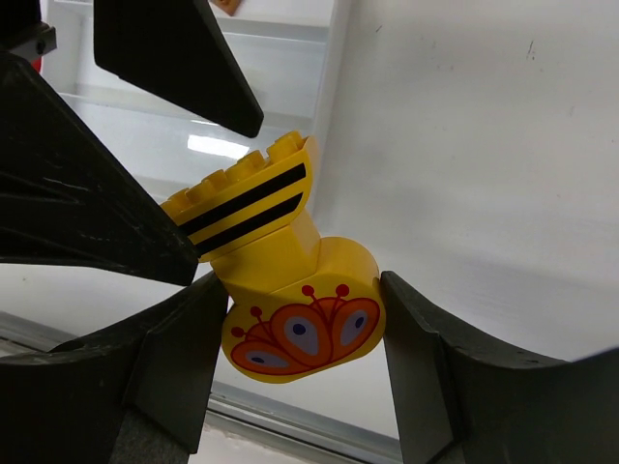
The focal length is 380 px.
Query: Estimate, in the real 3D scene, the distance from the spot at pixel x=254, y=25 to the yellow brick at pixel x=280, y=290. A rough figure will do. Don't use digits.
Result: Two hundred eighty-one millimetres
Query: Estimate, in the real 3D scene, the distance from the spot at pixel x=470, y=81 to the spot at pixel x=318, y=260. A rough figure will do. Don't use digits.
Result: Two hundred thirty-seven millimetres
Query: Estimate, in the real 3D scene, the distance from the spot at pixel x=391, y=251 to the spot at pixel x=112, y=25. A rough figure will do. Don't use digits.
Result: Two hundred forty-five millimetres
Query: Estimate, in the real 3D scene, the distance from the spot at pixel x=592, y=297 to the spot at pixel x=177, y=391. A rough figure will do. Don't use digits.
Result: Three hundred twelve millimetres
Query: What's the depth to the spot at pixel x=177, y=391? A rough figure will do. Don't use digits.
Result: Ninety-six millimetres
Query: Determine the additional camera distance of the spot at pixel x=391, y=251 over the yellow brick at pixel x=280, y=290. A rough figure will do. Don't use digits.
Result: One hundred ninety-one millimetres
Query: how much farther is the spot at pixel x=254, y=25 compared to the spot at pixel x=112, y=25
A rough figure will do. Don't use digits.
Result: One hundred seventy-seven millimetres
